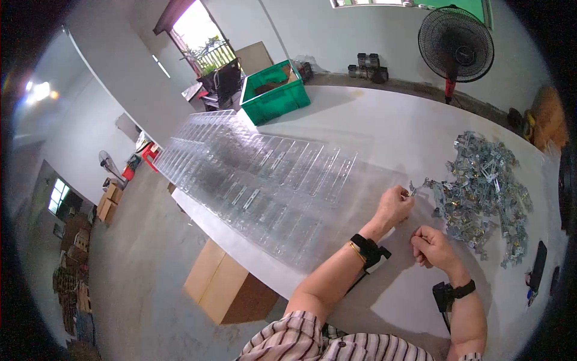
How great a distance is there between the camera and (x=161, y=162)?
2.264 ft

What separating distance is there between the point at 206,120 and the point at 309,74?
7.874 feet

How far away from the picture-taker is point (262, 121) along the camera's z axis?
86.4 cm

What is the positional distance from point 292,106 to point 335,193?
52.2 centimetres

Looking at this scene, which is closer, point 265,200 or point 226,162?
point 265,200

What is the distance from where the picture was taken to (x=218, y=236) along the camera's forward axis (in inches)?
24.24

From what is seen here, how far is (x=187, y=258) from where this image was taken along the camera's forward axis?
128.3 centimetres

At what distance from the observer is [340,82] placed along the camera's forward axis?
2.348 meters

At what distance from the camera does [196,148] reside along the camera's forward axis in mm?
623

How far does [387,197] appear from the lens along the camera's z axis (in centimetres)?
38.2

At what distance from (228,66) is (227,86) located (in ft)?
1.303

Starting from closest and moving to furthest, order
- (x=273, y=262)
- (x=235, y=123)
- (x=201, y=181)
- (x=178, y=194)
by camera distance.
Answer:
(x=273, y=262), (x=201, y=181), (x=235, y=123), (x=178, y=194)

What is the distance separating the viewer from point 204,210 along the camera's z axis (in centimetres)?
73.7

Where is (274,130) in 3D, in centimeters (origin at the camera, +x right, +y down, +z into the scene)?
(-7.7, -24.9, 78.5)

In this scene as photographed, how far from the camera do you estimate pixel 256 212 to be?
525 mm

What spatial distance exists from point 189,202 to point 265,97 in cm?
61.5

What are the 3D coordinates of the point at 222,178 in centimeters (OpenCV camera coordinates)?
(-25.0, -3.2, 64.2)

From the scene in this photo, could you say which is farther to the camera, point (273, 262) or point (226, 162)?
point (226, 162)

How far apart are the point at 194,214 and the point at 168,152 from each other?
0.325 meters

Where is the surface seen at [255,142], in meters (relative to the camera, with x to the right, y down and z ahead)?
(-0.142, -0.174, 0.694)

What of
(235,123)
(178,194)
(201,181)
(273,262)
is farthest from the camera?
(178,194)

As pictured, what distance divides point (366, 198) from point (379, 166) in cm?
11.4
